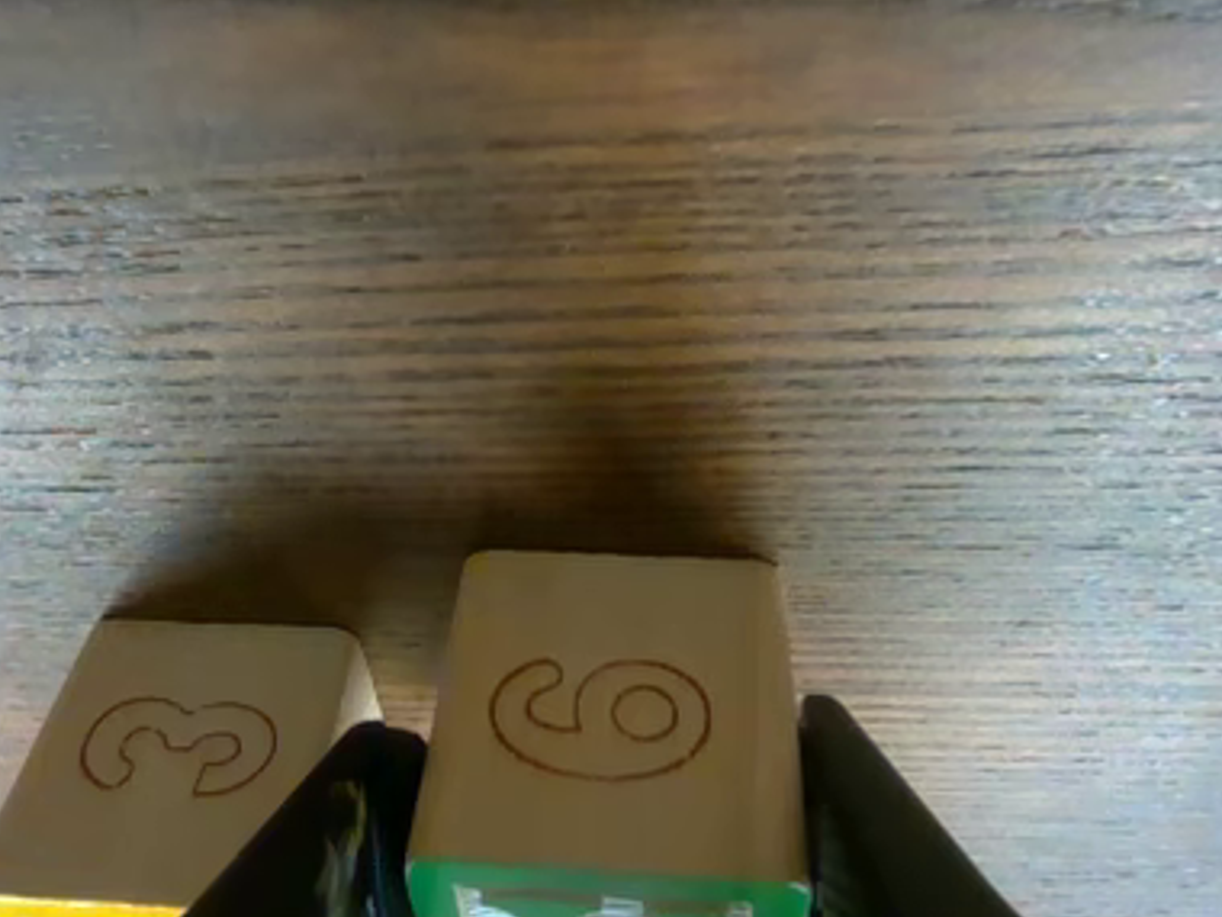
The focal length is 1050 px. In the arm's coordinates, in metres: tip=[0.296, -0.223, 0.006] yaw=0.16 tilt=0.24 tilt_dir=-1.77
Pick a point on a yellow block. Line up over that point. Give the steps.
Yellow block: at (175, 789)
Going straight down, the gripper lands at: (573, 632)
Offset right in the picture ≈ -0.036 m
Offset up in the picture ≈ 0.000 m
Picture right, in the arm's axes = (cos(yaw), sin(yaw)) = (cos(0.16), sin(0.16)) = (0.987, 0.159)
Picture up, in the arm's axes = (-sin(yaw), cos(yaw)) = (-0.159, 0.987)
Move = offset right * picture right + offset up * picture up = -0.036 * (0.987, 0.159) + 0.000 * (-0.159, 0.987) = (-0.036, -0.006) m
Goal = tip + move = (0.296, -0.223) + (-0.036, -0.006) = (0.260, -0.229) m
Distance to move = sqrt((-0.036)^2 + (-0.006)^2) = 0.036 m
Lined up before moving (within 0.02 m)? 0.036 >= 0.02, so no
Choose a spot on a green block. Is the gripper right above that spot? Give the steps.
Green block: at (606, 764)
Going straight down, the gripper lands at: (573, 632)
Offset right in the picture ≈ 0.004 m
Offset up in the picture ≈ 0.017 m (measured in the arm's xy plane; from this camera angle, the point appears below the landing spot)
Picture right, in the arm's axes = (cos(yaw), sin(yaw)) = (cos(0.16), sin(0.16)) = (0.987, 0.159)
Picture up, in the arm's axes = (-sin(yaw), cos(yaw)) = (-0.159, 0.987)
Move = offset right * picture right + offset up * picture up = 0.004 * (0.987, 0.159) + 0.017 * (-0.159, 0.987) = (0.001, 0.017) m
Goal = tip + move = (0.296, -0.223) + (0.001, 0.017) = (0.297, -0.206) m
Distance to move = sqrt(0.001^2 + 0.017^2) = 0.017 m
Lined up (within 0.02 m)? 0.017 < 0.02, so yes
